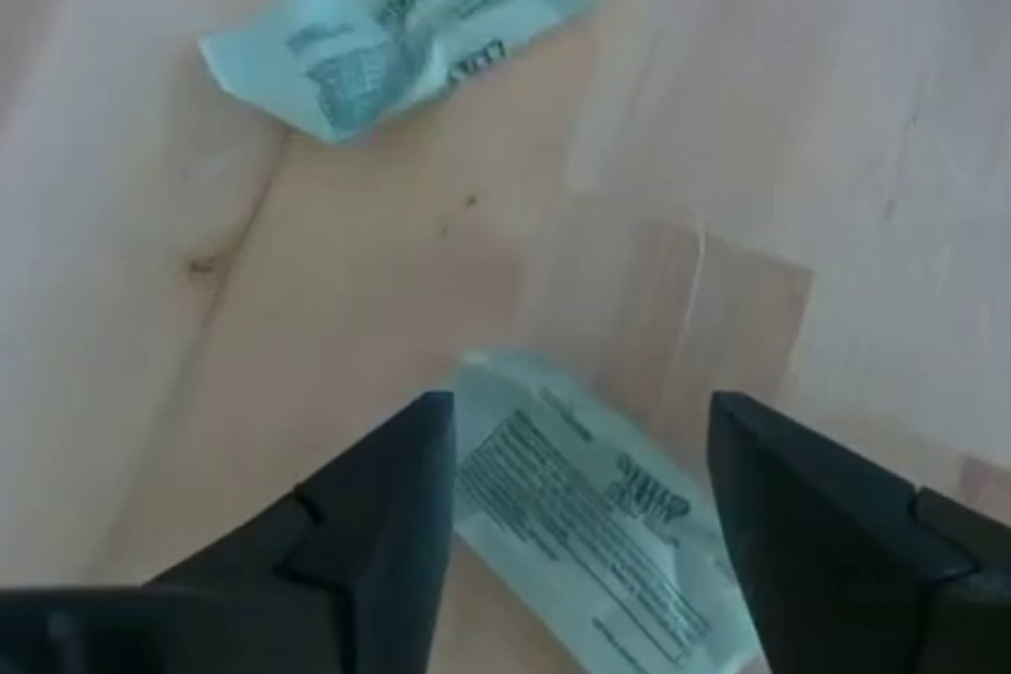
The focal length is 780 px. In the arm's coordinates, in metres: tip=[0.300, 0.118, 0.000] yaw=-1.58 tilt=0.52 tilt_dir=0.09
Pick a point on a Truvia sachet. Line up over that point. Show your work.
Truvia sachet: at (601, 541)
Where the gripper would land: (597, 435)
Error right in the image ≈ 0.000 m
Error up in the image ≈ -0.015 m
Image right, in the arm's axes = (cos(yaw), sin(yaw)) = (cos(-1.58), sin(-1.58)) = (-0.009, -1.000)
Image up, in the arm's axes = (-sin(yaw), cos(yaw)) = (1.000, -0.009)
Move = error right · image right + error up · image up = 0.000 · (-0.009, -1.000) + (-0.015) · (1.000, -0.009) = (-0.015, 0.000) m
Target = tip + move = (0.300, 0.118) + (-0.015, 0.000) = (0.285, 0.118) m
Length of the move = √((-0.015)² + 0.000²) = 0.015 m
Lined up already (within 0.02 m)? 0.015 < 0.02, so yes
